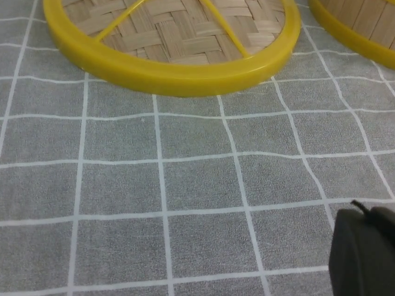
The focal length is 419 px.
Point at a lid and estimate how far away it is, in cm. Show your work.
Location: (173, 21)
Opposite edges: (50, 28), (300, 28)
Size in the image = 300 - 50 = 250 px
Actual size: about 20.6 cm
Depth = focal length * actual size / size in the image = 419 * 20.6 / 250 = 34.5 cm
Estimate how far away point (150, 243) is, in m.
0.219
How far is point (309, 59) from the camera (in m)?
0.359
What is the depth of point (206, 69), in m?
0.303
